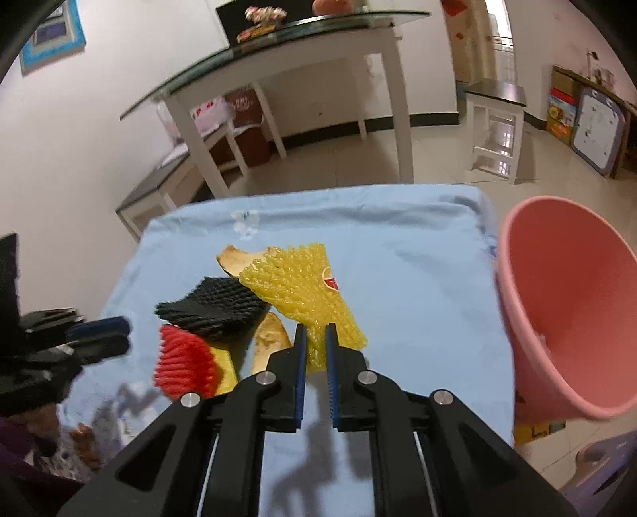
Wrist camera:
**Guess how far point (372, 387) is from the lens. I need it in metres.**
The camera is 0.072 metres from point (372, 387).

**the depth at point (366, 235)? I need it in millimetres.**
It's 233 millimetres away.

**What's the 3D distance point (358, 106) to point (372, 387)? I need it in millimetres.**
Estimated: 1833 millimetres.

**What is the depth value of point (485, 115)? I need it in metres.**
I'd estimate 1.502 metres.

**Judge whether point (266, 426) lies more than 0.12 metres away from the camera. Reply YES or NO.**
NO

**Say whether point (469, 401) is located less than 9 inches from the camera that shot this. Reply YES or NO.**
YES

